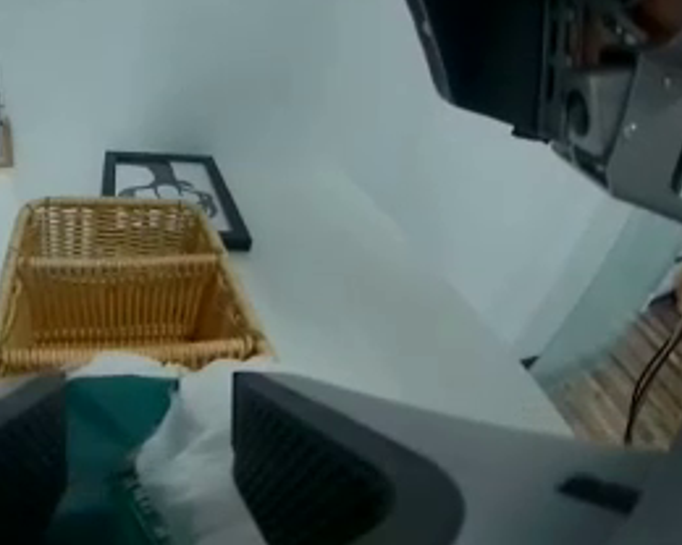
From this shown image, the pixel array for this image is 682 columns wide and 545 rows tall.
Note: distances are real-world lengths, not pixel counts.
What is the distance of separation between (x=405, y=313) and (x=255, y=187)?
0.241m

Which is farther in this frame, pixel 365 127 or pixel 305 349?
pixel 365 127

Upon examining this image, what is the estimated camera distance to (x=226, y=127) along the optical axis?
0.502 m

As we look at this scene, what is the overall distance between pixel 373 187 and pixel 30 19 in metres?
0.525

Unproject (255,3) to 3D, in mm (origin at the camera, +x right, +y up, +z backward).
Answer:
(-80, 332, -423)

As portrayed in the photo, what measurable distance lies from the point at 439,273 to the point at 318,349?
0.215 meters

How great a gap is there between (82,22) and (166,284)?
369 millimetres

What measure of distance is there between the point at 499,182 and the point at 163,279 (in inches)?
14.88

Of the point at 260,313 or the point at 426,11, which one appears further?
the point at 260,313

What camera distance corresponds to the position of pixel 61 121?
15.01 inches

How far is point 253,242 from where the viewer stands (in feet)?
1.352

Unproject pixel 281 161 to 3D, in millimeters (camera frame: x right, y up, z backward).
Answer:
(-80, 162, -576)

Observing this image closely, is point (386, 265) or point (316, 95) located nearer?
point (386, 265)

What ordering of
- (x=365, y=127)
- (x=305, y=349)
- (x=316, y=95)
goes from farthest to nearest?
1. (x=365, y=127)
2. (x=316, y=95)
3. (x=305, y=349)

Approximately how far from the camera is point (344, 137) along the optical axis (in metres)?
0.605

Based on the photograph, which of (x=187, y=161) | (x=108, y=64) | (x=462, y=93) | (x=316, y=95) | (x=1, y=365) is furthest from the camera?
(x=316, y=95)

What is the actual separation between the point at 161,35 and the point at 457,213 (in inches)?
16.47

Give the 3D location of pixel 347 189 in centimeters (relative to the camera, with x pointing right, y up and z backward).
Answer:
(1.3, 11.8, -59.3)

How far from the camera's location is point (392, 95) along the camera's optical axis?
60.1 centimetres

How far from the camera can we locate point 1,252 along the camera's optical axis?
0.257 metres

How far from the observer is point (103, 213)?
23.3cm

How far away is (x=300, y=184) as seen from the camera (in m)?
0.553

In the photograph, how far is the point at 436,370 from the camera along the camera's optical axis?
37.4 centimetres
